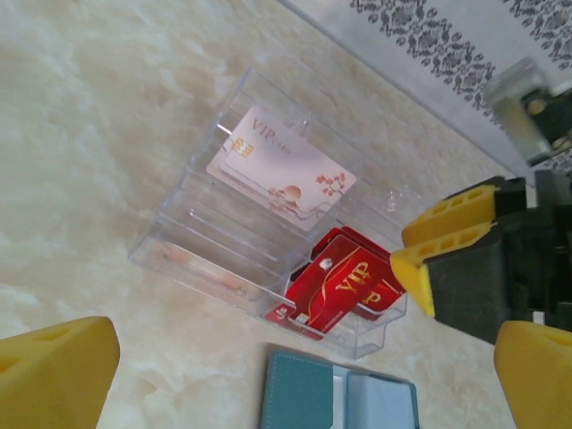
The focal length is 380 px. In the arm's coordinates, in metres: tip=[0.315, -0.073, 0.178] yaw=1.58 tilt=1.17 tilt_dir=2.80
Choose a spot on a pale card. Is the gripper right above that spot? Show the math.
Pale card: at (281, 168)
Where the gripper would land: (109, 397)
Offset right in the picture ≈ 0.049 m
Offset up in the picture ≈ 0.131 m
Picture right, in the arm's axes = (cos(yaw), sin(yaw)) = (cos(1.58), sin(1.58)) = (-0.009, 1.000)
Picture up, in the arm's axes = (-sin(yaw), cos(yaw)) = (-1.000, -0.009)
Move = offset right × picture right + offset up × picture up = 0.049 × (-0.009, 1.000) + 0.131 × (-1.000, -0.009) = (-0.131, 0.048) m
Target = tip + move = (0.315, -0.073) + (-0.131, 0.048) = (0.184, -0.025) m
Length of the move = √((-0.131)² + 0.048²) = 0.140 m
Lined up (within 0.02 m)? 0.140 ≥ 0.02, so no
